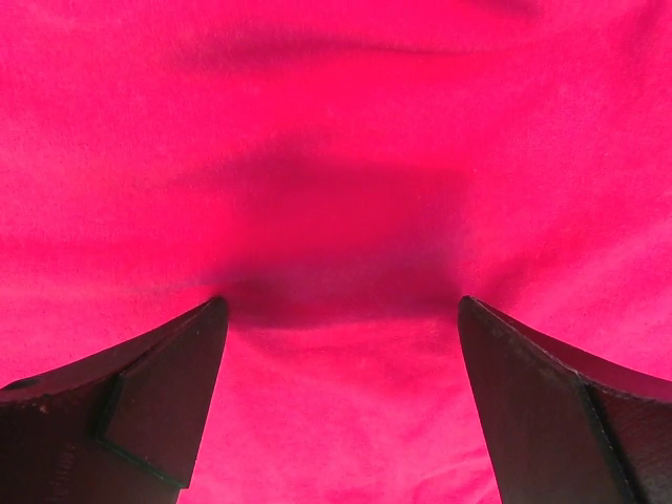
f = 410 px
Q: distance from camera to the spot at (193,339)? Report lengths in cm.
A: about 11.8 cm
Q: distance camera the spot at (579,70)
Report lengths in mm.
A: about 110 mm
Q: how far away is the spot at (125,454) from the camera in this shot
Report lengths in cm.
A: about 8.2 cm
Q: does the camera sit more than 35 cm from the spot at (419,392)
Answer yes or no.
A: no
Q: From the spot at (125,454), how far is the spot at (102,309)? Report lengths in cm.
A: about 7.7 cm
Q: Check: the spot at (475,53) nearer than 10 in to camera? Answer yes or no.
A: yes
